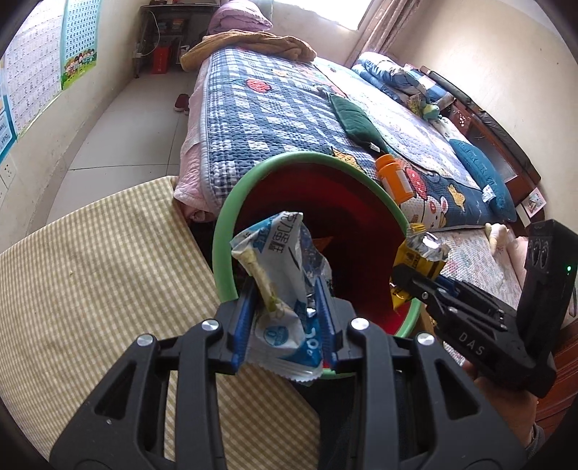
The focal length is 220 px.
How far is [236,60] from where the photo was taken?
0.685 m

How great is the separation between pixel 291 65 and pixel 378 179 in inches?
32.63

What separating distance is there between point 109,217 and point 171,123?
44.54 inches

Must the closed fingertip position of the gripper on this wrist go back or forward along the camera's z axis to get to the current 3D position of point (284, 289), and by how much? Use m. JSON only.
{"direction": "back", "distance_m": 0.022}

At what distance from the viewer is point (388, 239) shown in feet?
0.961

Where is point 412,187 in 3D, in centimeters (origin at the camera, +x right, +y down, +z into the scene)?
(36.0, -11.4, 56.4)

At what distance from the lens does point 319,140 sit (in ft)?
1.463

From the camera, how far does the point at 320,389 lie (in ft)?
0.736

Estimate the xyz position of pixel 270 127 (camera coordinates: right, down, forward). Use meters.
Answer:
(-0.034, -0.198, 0.414)

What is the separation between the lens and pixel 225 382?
0.194 metres

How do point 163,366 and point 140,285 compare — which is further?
point 140,285

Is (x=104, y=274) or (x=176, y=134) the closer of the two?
(x=104, y=274)

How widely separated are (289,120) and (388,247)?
353 mm

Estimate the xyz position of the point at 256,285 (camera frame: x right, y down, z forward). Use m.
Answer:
(-0.015, 0.029, 0.107)

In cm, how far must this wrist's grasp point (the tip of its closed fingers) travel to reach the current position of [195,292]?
16.2

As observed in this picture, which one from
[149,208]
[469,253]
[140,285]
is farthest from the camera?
[469,253]

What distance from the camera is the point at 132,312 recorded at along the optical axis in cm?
19.8

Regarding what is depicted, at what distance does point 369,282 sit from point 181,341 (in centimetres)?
30.3

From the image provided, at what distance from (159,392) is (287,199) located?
0.279 meters

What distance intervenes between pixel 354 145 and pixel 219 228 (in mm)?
481

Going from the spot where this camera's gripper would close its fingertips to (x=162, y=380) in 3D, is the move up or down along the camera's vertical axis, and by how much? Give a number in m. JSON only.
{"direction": "down", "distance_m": 0.021}

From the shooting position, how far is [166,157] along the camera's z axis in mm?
939

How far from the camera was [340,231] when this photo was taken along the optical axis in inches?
14.33

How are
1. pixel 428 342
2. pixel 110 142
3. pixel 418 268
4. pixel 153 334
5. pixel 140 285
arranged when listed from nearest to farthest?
pixel 428 342 → pixel 418 268 → pixel 153 334 → pixel 140 285 → pixel 110 142

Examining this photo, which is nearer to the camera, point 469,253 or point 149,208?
point 149,208

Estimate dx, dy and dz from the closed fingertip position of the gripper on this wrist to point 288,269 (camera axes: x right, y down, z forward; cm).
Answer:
(0.1, -1.4, -2.2)

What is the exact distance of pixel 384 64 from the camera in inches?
53.79
